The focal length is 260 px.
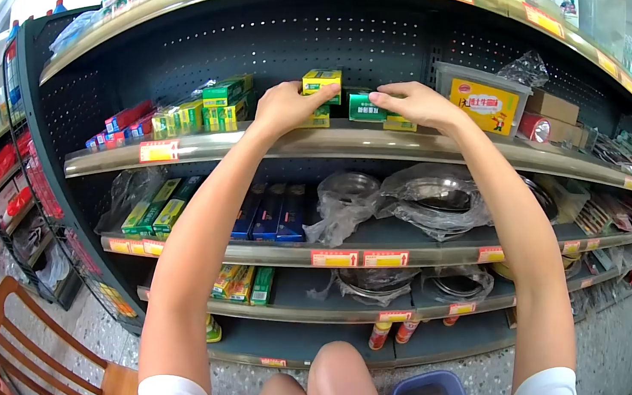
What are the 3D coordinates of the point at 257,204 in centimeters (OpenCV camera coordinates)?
(-13.8, 1.5, 61.1)

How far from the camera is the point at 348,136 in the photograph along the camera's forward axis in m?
0.44

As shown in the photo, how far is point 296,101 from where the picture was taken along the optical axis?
0.32m

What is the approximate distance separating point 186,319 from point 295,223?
1.168 feet

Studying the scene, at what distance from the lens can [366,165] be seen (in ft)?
2.19

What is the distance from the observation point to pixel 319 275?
29.03 inches

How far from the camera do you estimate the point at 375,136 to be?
1.423 ft

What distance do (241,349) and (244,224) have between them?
0.64 metres

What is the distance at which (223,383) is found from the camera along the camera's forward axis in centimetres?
83.7

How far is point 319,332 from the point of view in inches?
33.28

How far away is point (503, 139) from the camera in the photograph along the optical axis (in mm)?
419

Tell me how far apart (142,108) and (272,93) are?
1.375ft

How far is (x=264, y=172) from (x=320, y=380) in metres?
0.57

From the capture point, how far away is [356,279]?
70.6cm

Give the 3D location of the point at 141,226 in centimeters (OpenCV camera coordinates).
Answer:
(-45.1, 6.5, 56.8)

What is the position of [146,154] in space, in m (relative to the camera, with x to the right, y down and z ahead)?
(-0.316, -0.084, 0.411)
